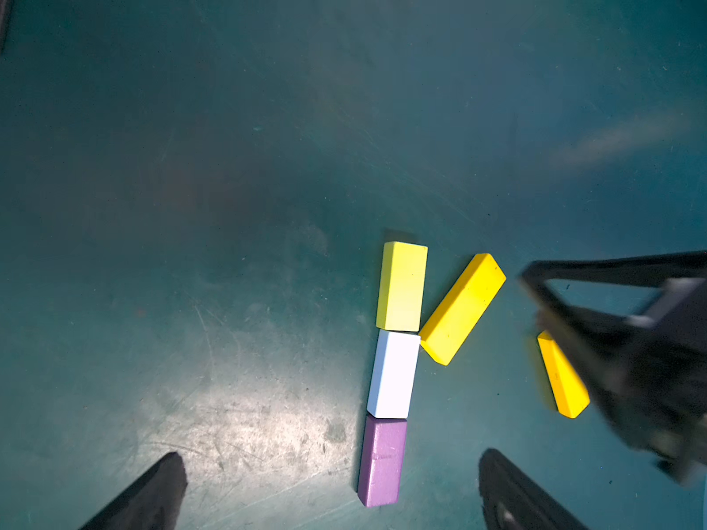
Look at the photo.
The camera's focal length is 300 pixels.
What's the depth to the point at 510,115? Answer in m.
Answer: 0.268
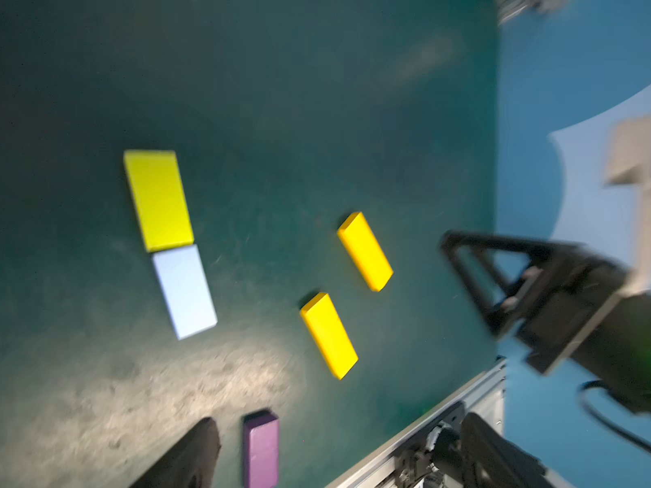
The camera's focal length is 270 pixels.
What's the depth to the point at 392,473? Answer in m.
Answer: 0.379
